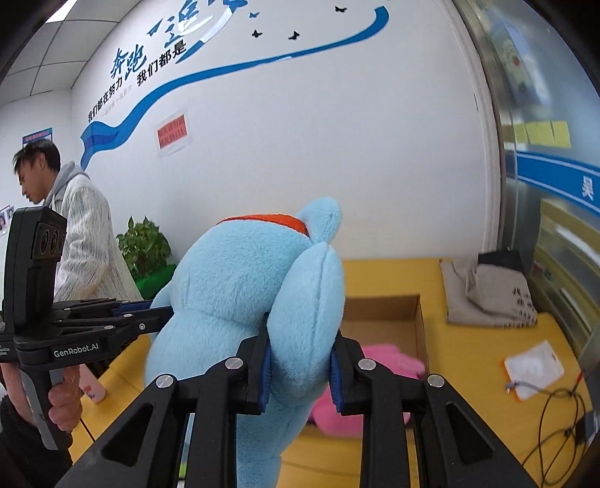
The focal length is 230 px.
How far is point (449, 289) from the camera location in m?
0.54

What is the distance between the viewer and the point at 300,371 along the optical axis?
0.08 metres

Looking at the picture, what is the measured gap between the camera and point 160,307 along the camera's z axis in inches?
6.75

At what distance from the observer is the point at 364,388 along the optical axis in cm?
6.8

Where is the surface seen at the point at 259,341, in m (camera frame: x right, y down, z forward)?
(-0.016, 0.035, 0.092)

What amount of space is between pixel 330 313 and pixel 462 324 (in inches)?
21.72

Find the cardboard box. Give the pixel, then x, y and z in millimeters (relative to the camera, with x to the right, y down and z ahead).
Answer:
(420,319), at (273, 135, 438)

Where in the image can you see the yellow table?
(488, 375)

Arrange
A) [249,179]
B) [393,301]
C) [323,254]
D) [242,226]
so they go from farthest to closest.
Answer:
[249,179] → [393,301] → [242,226] → [323,254]

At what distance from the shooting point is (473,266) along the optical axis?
22.92 inches

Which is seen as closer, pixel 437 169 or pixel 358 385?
pixel 358 385

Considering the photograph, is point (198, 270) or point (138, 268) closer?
point (198, 270)

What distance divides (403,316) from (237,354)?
1.778 ft

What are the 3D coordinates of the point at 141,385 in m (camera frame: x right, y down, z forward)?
(-0.409, 0.338, 0.437)

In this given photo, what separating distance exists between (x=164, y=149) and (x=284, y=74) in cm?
69.1

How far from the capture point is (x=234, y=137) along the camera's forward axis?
0.81 metres

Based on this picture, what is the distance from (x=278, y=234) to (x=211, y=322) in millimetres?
59

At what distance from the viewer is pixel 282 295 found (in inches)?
4.00

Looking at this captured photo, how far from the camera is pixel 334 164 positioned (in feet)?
2.49

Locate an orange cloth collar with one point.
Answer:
[279, 220]
